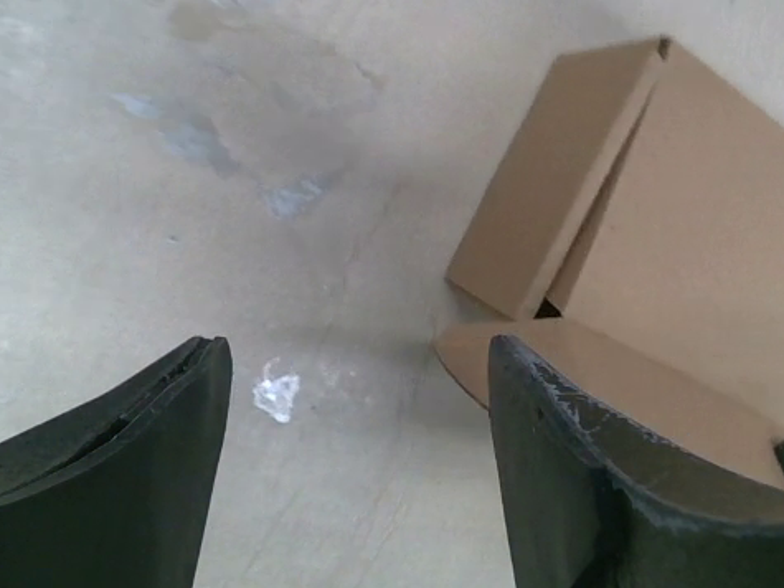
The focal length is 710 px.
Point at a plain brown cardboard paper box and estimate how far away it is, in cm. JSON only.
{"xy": [667, 220], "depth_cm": 21.5}
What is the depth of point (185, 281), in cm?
22.6
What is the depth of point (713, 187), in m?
0.220
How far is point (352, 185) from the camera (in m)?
0.239
